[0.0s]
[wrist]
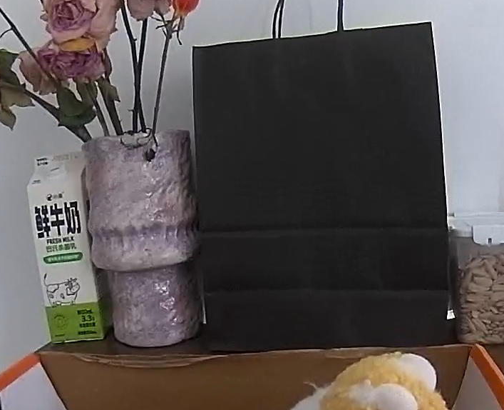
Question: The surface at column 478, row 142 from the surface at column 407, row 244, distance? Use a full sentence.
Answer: The surface at column 478, row 142 and the surface at column 407, row 244 sit about 18.2 centimeters from each other.

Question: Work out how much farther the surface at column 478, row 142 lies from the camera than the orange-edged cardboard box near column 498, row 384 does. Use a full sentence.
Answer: Behind the orange-edged cardboard box near column 498, row 384, at a greater camera distance, sits the surface at column 478, row 142, by 32.2 centimeters.

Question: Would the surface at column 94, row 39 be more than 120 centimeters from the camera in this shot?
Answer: no

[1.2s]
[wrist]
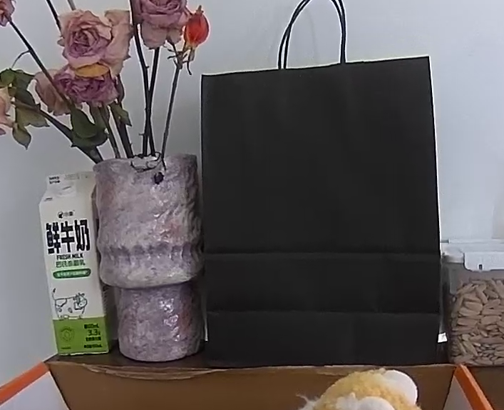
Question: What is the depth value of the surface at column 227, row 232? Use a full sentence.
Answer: The surface at column 227, row 232 lies at roughly 57.5 centimeters from the camera.

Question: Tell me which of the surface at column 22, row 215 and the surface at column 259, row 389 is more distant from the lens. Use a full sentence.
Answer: Between the surface at column 22, row 215 and the surface at column 259, row 389, the greater distance from the camera belongs to the surface at column 22, row 215.

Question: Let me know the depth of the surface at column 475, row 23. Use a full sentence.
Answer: Measured from the camera, the surface at column 475, row 23 is 59.4 centimeters away.

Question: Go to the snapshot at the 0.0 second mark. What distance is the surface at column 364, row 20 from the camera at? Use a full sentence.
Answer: Along the camera's viewing axis, the surface at column 364, row 20 is 59.6 centimeters out.

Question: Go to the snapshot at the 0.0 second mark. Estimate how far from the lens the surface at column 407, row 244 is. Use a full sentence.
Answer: The distance between the lens and the surface at column 407, row 244 is 50.1 centimeters.

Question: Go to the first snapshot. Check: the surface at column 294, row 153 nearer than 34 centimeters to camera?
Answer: no

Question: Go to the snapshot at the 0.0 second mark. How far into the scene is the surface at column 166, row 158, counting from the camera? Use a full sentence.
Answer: The distance from the camera to the surface at column 166, row 158 comes out to 56.9 centimeters.

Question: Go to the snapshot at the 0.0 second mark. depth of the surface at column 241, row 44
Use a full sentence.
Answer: From the look of it, the surface at column 241, row 44 is 54.6 centimeters from the camera.

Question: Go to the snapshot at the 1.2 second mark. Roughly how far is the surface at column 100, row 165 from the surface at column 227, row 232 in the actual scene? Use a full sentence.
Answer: From the surface at column 100, row 165 to the surface at column 227, row 232 it is 17.0 centimeters.

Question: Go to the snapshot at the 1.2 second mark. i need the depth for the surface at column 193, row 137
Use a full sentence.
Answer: The range from the camera to the surface at column 193, row 137 is 67.2 centimeters.

